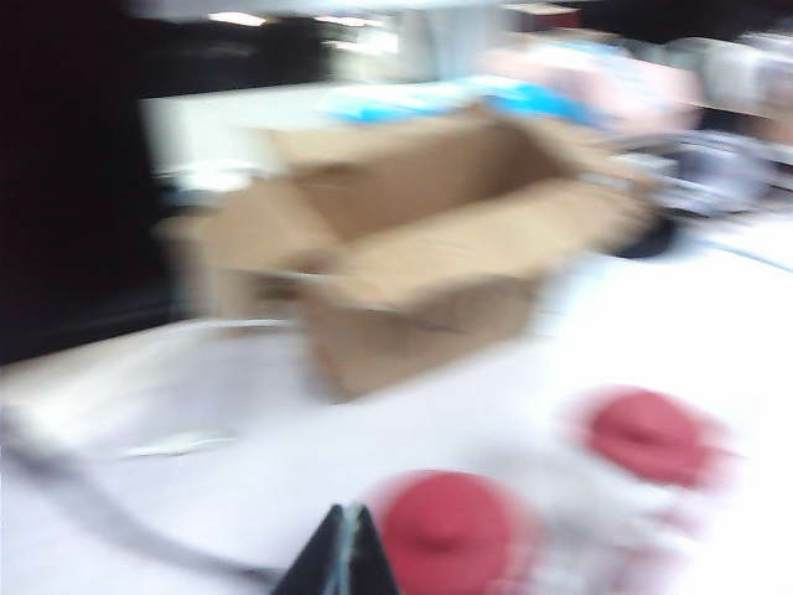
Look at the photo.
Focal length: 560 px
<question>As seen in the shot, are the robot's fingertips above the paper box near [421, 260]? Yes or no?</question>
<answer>No.</answer>
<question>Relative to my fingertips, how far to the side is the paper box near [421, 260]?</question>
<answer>1.5 cm right.</answer>
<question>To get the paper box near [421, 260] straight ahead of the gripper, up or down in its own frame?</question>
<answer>Down.</answer>
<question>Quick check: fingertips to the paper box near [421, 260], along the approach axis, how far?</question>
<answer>20.3 cm.</answer>
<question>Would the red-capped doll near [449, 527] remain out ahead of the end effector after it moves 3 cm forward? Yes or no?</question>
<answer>Yes.</answer>
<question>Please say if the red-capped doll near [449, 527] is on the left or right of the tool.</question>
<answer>Right.</answer>
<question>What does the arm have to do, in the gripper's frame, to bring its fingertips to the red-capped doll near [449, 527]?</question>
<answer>2.4 cm right, 9.1 cm down and 7.3 cm forward.</answer>
